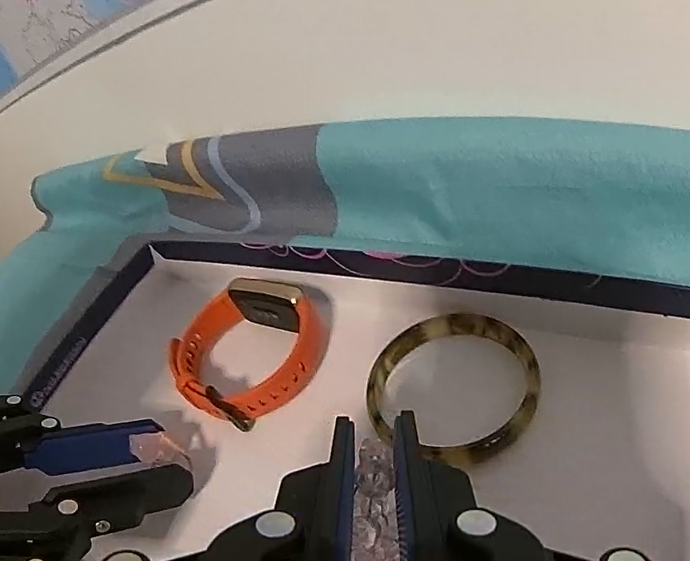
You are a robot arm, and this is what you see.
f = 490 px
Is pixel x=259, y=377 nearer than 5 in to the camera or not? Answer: no
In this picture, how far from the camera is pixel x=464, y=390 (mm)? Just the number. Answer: 168
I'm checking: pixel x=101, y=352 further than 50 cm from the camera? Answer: no
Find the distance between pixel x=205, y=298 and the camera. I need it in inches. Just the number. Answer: 10.2
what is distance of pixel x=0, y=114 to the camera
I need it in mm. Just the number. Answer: 484
